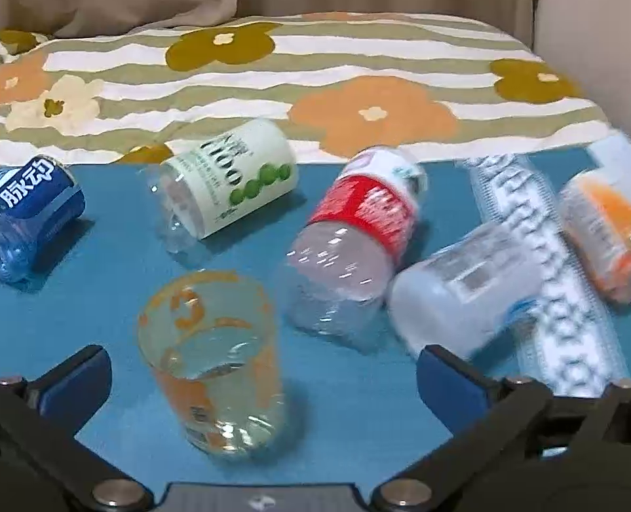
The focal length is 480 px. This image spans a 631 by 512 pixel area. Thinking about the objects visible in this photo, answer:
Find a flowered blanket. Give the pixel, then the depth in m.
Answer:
(253,88), 0.907 m

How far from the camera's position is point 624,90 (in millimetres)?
893

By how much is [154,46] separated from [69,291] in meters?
0.949

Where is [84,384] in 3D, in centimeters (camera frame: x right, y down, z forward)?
(-5.7, 3.3, 10.9)

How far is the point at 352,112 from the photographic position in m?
0.835

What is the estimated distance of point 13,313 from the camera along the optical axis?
11.82 inches

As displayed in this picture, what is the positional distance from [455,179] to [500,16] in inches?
48.62

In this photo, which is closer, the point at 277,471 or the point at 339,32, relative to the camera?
the point at 277,471

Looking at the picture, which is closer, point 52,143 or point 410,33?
point 52,143

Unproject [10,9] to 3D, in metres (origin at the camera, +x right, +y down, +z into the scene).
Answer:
(-0.967, -0.800, 1.206)

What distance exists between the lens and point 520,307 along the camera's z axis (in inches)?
9.85

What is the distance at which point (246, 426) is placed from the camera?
216 millimetres

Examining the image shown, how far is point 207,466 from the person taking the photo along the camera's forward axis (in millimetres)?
231

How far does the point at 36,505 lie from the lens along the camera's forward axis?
0.048 meters

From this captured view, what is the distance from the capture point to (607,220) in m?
0.283

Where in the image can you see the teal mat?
(122,461)

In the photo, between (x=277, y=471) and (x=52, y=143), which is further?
(x=52, y=143)

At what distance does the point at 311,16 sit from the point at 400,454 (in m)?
1.244

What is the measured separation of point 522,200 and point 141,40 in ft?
3.440
